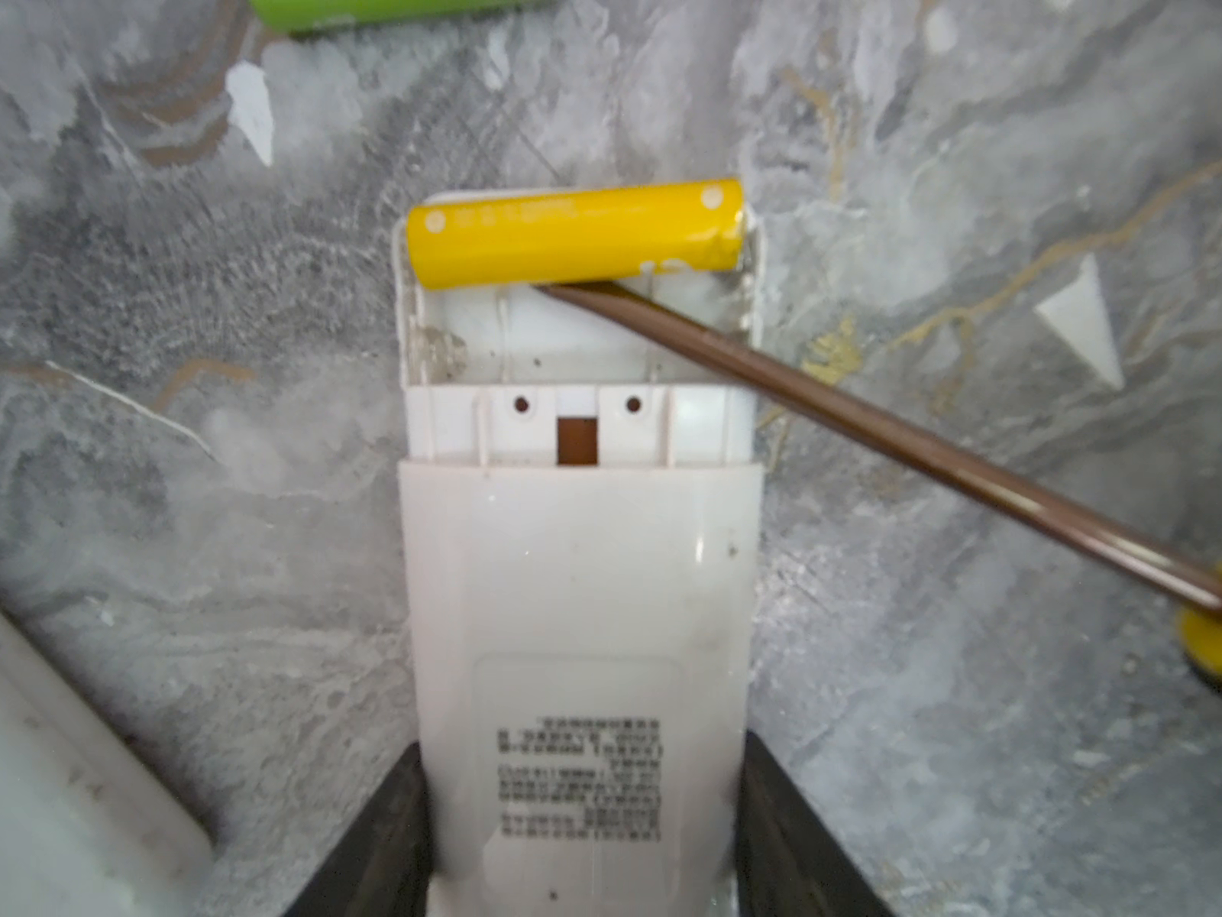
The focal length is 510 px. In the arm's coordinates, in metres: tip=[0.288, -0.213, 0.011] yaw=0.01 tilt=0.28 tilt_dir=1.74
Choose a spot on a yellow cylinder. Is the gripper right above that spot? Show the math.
Yellow cylinder: at (566, 237)
Spot straight below the gripper: (573, 771)
Gap right in the image: about 0.000 m
Gap up in the image: about 0.084 m
Image right, in the arm's axes = (cos(yaw), sin(yaw)) = (cos(0.01), sin(0.01)) = (1.000, 0.010)
Image up, in the arm's axes = (-sin(yaw), cos(yaw)) = (-0.010, 1.000)
Move = gap right * image right + gap up * image up = 0.000 * (1.000, 0.010) + 0.084 * (-0.010, 1.000) = (-0.001, 0.084) m
Goal = tip + move = (0.288, -0.213) + (-0.001, 0.084) = (0.287, -0.129) m
Length of the move = sqrt((-0.001)^2 + 0.084^2) = 0.084 m
Lined up (within 0.02 m)? 0.084 >= 0.02, so no
